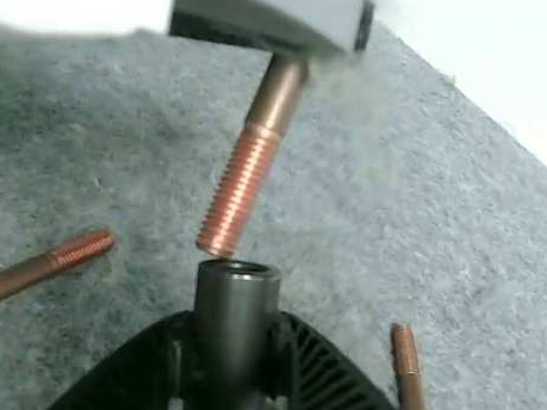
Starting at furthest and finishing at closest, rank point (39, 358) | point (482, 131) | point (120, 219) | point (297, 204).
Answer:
1. point (482, 131)
2. point (297, 204)
3. point (120, 219)
4. point (39, 358)

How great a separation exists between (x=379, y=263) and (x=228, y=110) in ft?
0.422

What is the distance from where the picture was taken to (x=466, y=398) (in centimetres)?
24.4

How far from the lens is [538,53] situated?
0.433m

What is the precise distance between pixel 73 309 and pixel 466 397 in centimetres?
17.6

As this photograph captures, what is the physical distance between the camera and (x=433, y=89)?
18.00 inches

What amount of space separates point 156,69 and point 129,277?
155 mm

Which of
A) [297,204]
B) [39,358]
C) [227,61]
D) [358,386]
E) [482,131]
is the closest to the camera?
[358,386]

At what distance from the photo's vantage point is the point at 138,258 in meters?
0.228

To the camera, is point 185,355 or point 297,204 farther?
point 297,204

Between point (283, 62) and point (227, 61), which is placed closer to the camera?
point (283, 62)

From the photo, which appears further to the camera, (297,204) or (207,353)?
(297,204)

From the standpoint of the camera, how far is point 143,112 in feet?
0.966

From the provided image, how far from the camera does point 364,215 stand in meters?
0.308

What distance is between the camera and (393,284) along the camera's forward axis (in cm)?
27.8

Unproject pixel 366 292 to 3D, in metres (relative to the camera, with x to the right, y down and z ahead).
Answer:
(0.046, 0.043, 0.265)

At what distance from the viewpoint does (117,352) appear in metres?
0.104

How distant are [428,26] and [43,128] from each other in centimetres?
35.9

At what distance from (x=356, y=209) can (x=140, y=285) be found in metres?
0.141

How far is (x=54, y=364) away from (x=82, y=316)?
0.021 m

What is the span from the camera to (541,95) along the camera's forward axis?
437mm

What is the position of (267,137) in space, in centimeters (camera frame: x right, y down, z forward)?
(-0.1, -1.4, 11.4)

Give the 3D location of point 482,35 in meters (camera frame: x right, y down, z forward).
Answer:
(0.173, -0.141, 0.459)
